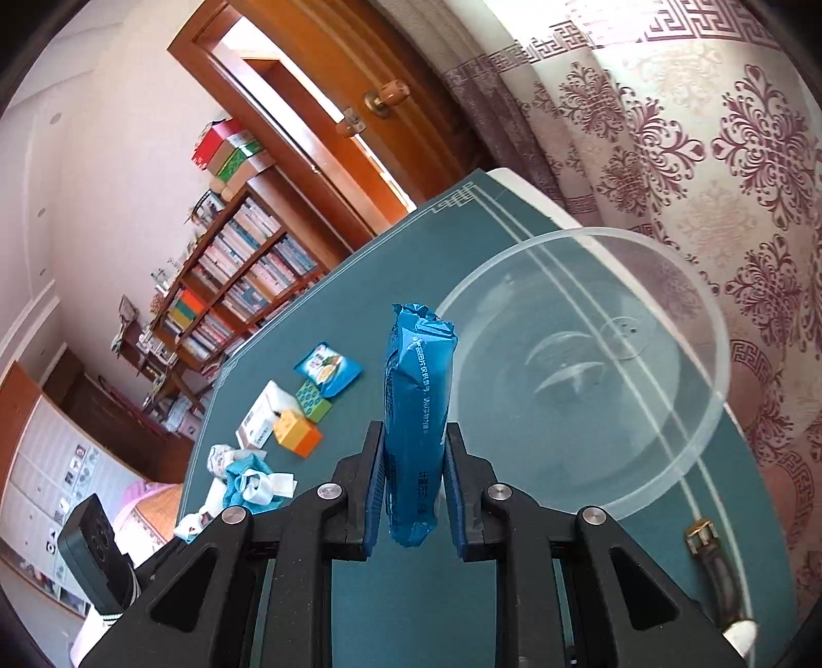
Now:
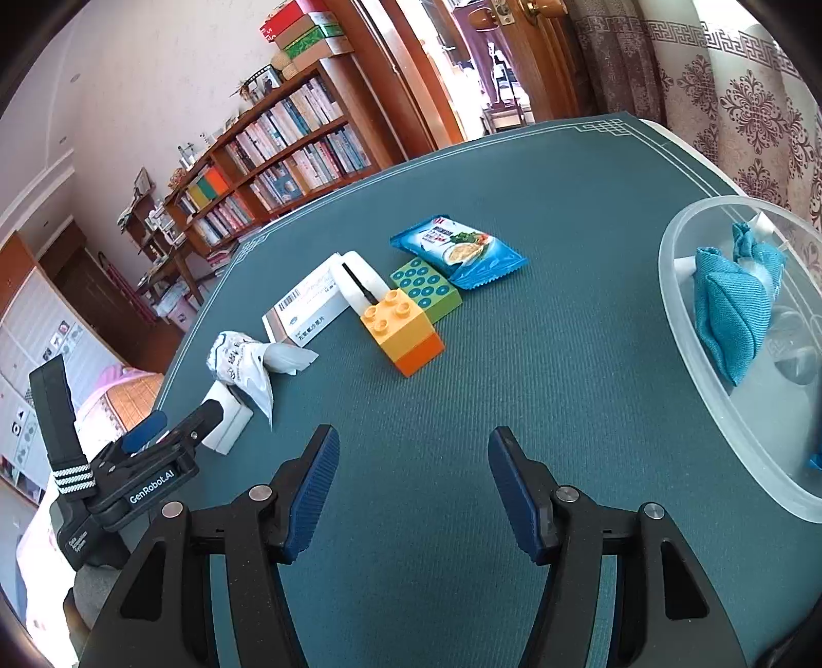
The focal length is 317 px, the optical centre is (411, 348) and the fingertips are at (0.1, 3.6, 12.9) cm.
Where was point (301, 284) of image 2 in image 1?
[254, 405]
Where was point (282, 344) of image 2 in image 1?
[247, 449]
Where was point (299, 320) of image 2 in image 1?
[254, 432]
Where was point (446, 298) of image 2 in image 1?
[320, 405]
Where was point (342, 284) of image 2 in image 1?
[272, 403]
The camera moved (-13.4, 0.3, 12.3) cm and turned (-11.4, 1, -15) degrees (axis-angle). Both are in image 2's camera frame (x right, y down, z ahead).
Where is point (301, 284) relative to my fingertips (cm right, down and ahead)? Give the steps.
Same point in image 1: (254, 405)
Lens distortion: too large to triangulate
Estimated depth ≈ 29.6 cm
Right of the camera ≈ -10.9 cm
Down from the camera ≈ -6.3 cm
From the fingertips = (right, down, depth) - fingertips = (-10.9, -6.3, 29.6) - (0.1, 3.6, 12.9) = (-11.0, -9.9, 16.7) cm
Would the fingertips close on that exact spot? no
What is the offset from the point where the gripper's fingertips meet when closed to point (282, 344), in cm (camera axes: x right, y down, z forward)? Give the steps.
Same point in image 1: (247, 449)
Lens distortion: too large to triangulate
Estimated depth ≈ 21.7 cm
Right of the camera ≈ -9.4 cm
Down from the camera ≈ -0.3 cm
From the fingertips = (right, down, depth) - fingertips = (-9.4, -0.3, 21.7) - (0.1, 3.6, 12.9) = (-9.5, -3.9, 8.8) cm
Would the fingertips close on that exact spot? no
